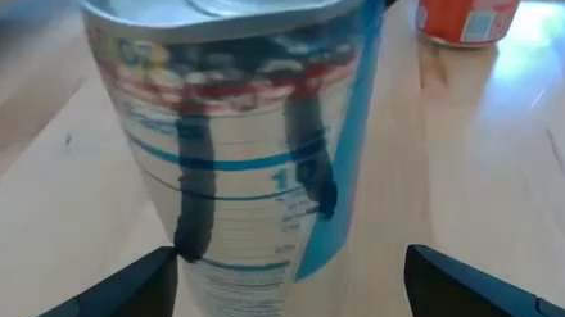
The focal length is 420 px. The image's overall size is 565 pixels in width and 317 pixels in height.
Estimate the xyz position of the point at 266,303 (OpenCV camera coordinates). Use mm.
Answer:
(-5, 42, 116)

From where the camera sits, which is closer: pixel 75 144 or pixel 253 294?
pixel 253 294

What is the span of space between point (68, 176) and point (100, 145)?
29mm

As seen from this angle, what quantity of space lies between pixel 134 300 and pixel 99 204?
0.497ft

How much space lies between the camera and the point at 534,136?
246mm

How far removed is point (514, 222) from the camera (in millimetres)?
199

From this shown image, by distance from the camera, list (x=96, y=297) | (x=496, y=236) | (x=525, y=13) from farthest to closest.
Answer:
(x=525, y=13) → (x=496, y=236) → (x=96, y=297)

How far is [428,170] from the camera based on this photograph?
225 millimetres

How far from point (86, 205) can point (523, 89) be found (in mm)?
273

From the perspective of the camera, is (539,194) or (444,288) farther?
(539,194)

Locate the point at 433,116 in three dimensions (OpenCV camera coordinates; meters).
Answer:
(0.090, -0.025, 0.261)

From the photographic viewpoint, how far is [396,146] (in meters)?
0.240

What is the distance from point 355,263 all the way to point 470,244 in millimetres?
53

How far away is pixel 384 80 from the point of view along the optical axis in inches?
11.49

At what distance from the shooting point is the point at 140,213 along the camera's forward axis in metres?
0.203

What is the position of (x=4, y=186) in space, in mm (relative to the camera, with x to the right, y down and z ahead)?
(-155, 15, 217)

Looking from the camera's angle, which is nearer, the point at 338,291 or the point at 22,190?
the point at 338,291

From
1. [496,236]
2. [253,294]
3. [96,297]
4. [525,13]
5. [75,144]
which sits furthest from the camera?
[525,13]

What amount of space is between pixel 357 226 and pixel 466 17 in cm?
18.6

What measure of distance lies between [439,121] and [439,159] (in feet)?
0.115

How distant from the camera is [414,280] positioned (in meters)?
0.100

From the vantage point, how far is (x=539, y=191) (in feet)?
0.702

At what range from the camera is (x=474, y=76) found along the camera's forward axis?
0.963 ft
